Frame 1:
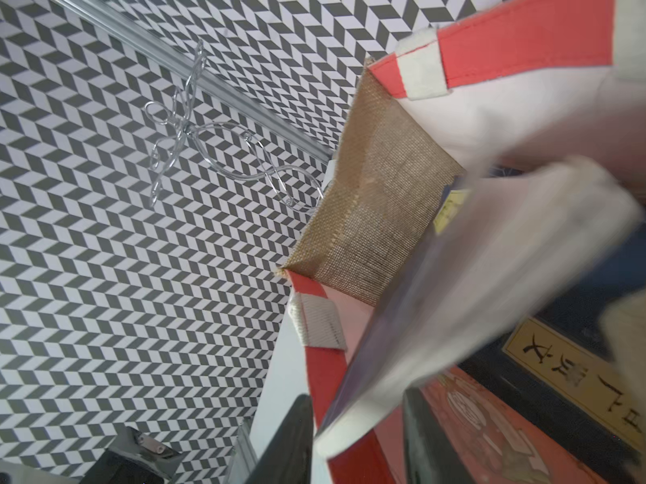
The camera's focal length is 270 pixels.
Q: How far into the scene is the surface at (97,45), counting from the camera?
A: About 508 mm
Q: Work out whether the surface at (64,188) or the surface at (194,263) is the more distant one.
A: The surface at (194,263)
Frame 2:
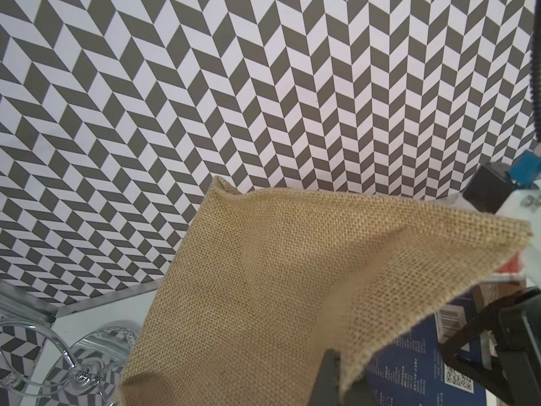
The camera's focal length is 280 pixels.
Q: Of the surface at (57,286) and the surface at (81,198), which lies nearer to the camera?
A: The surface at (81,198)
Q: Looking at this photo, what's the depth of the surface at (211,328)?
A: About 194 mm
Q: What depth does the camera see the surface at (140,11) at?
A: About 313 mm
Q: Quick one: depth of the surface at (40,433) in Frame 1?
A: About 515 mm
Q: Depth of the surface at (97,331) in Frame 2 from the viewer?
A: About 491 mm
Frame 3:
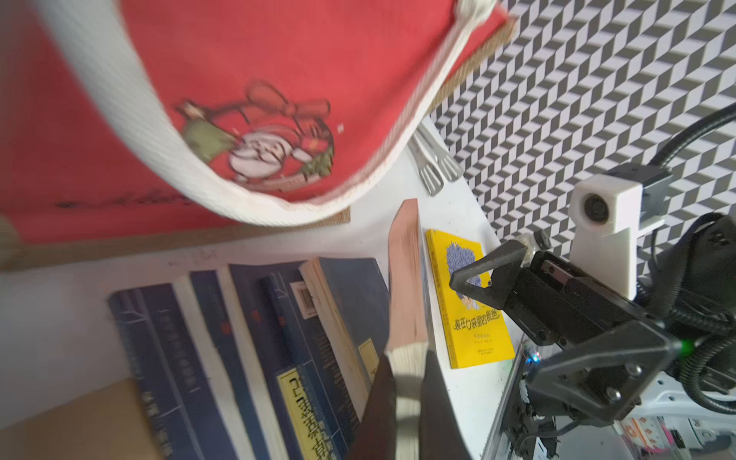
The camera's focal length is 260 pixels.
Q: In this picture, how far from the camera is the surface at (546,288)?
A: About 217 mm
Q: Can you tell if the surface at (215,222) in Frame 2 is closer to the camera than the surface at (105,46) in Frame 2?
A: Yes
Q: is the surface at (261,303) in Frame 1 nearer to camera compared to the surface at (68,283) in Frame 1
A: No
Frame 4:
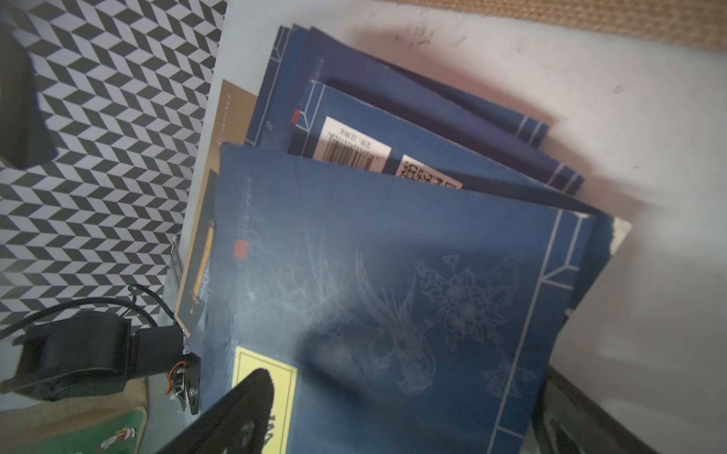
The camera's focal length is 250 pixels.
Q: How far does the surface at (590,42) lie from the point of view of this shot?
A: About 97 mm
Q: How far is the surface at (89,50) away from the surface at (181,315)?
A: About 500 mm
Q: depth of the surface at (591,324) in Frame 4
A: About 89 mm
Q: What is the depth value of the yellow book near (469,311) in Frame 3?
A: About 422 mm
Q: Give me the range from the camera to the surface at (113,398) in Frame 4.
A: About 508 mm
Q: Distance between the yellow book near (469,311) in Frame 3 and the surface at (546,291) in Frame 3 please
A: About 218 mm
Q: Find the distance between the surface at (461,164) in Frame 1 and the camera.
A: About 255 mm
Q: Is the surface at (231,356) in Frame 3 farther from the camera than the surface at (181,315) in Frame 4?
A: No
